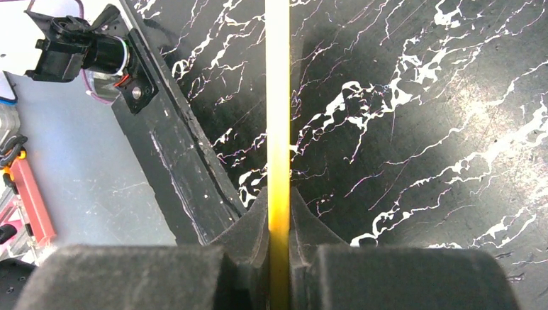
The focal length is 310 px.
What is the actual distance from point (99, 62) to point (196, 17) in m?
0.169

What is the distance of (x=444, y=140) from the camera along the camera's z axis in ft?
0.967

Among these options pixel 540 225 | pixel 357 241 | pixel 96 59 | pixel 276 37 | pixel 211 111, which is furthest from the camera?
pixel 96 59

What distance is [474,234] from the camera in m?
0.286

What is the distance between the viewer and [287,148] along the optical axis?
0.085 m

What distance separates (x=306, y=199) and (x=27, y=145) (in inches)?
28.13

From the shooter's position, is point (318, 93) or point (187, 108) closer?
point (318, 93)

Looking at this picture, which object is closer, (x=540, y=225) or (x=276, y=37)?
(x=276, y=37)

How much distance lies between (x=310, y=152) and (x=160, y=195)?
27.5cm

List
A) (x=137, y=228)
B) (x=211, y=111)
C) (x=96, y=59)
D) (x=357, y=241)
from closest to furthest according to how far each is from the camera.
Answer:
(x=357, y=241), (x=211, y=111), (x=96, y=59), (x=137, y=228)

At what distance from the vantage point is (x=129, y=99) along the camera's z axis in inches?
20.86

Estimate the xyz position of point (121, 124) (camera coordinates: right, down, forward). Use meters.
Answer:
(-0.268, -0.054, 0.548)

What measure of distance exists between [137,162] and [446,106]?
471 mm

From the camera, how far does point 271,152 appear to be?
0.085 m

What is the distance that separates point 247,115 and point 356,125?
0.487 ft

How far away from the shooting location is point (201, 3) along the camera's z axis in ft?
1.447

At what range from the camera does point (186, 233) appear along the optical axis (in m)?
0.480

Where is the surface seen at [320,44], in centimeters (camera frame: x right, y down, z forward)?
(5.4, -12.8, 35.4)

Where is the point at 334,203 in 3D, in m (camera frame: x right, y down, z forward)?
(0.071, 0.057, 0.356)

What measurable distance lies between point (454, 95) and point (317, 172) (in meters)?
0.164

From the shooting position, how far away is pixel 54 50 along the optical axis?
1.323 ft

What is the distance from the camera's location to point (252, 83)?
405 mm

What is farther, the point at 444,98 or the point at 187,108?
the point at 187,108
